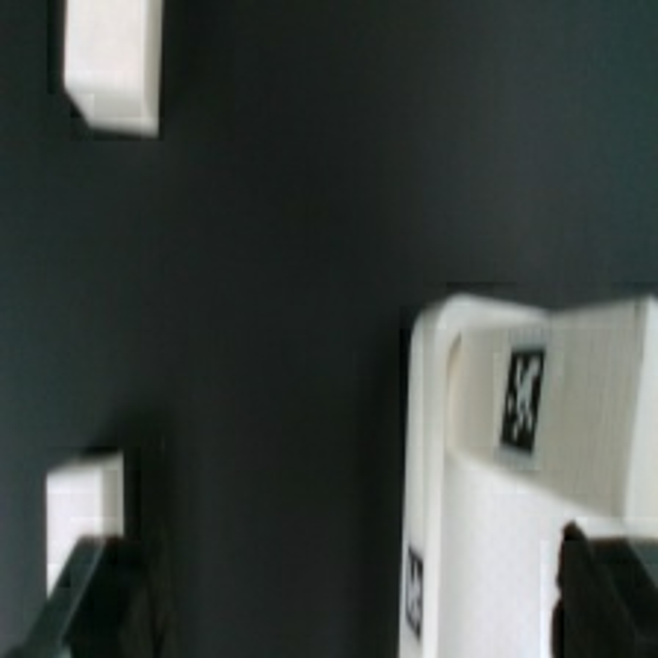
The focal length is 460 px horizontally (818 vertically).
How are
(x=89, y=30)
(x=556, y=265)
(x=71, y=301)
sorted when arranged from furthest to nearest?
1. (x=556, y=265)
2. (x=71, y=301)
3. (x=89, y=30)

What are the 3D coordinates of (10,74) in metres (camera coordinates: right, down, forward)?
(-0.147, -0.064, 0.210)

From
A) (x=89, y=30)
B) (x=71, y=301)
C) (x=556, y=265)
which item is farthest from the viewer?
(x=556, y=265)

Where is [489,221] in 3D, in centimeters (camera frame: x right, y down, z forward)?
(8.2, -3.0, 24.5)

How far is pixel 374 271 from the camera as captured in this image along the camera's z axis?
9.22 inches

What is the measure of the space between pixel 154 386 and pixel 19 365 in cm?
5.8

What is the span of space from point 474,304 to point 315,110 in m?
0.095

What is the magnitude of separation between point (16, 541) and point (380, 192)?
19.0cm

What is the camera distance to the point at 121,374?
213 mm

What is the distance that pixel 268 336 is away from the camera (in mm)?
225

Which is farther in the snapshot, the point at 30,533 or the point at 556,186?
the point at 556,186

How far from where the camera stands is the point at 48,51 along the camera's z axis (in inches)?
8.39

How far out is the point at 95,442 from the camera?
21.1 cm

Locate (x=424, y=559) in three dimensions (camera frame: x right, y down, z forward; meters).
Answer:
(0.041, 0.060, 0.209)

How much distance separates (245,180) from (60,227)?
84mm

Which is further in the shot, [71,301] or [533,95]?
[533,95]

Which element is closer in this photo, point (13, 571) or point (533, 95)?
point (13, 571)

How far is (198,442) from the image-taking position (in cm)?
21.7

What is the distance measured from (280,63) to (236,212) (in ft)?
0.156

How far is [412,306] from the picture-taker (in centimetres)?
23.7

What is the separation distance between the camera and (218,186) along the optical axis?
22.4 cm

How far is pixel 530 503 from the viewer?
0.786 ft

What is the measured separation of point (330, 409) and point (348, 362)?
0.62 inches
